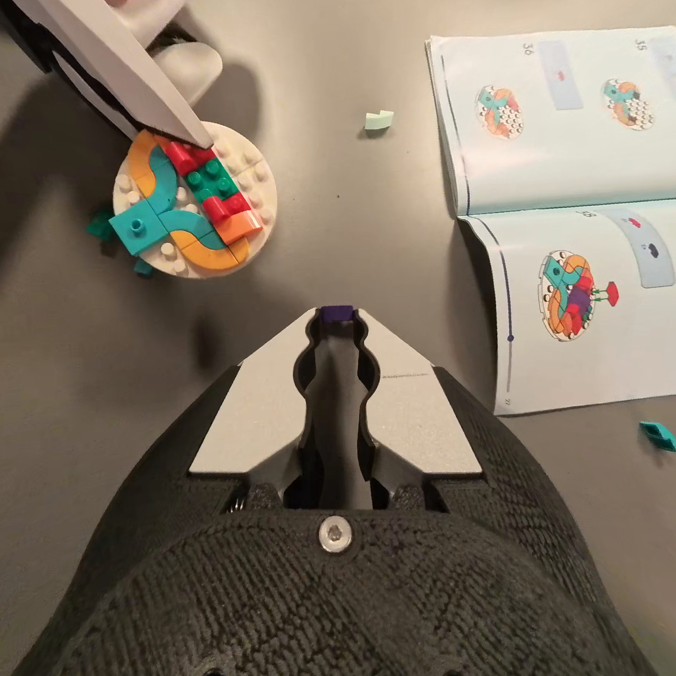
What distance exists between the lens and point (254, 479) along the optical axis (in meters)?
0.064

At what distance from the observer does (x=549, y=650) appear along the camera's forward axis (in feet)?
0.126

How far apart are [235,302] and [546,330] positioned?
0.531ft

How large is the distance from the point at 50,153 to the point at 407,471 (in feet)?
0.841

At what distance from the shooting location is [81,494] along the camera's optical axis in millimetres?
141

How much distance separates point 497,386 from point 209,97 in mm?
241

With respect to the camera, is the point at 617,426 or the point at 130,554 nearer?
the point at 130,554

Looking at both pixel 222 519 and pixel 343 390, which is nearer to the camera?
pixel 222 519

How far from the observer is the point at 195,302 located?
15.8cm

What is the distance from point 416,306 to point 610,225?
0.351ft

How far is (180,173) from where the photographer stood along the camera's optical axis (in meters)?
0.108

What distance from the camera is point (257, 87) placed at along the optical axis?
0.180 metres

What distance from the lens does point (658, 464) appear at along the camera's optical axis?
0.149 meters

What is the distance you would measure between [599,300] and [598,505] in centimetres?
10.4

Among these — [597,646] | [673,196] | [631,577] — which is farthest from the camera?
[673,196]

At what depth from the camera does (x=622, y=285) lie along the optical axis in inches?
5.50

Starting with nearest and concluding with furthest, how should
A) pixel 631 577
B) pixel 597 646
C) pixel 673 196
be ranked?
pixel 597 646, pixel 631 577, pixel 673 196

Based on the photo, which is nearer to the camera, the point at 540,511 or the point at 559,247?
the point at 540,511

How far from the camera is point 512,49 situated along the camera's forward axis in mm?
188

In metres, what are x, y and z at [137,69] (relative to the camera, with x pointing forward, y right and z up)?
(0.095, -0.066, 0.089)

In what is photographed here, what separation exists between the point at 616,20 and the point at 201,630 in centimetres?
36.8

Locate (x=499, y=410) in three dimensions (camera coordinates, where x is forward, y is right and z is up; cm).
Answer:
(14.9, 8.5, -3.8)

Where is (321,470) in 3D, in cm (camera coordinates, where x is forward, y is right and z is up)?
(14.5, -0.8, -6.8)
